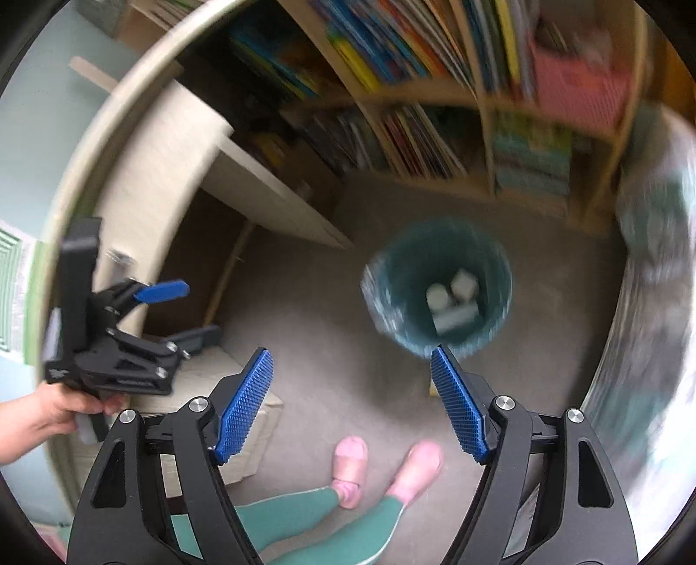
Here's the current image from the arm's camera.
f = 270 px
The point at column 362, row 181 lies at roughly 89.2 centimetres from the camera.
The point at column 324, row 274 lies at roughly 85.6 centimetres from the camera.
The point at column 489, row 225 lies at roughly 66.1 centimetres from the camera.
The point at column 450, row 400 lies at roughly 9.1 centimetres from the camera.
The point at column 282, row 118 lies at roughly 67.4 centimetres from the camera.
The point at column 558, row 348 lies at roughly 49.6 centimetres from the camera.
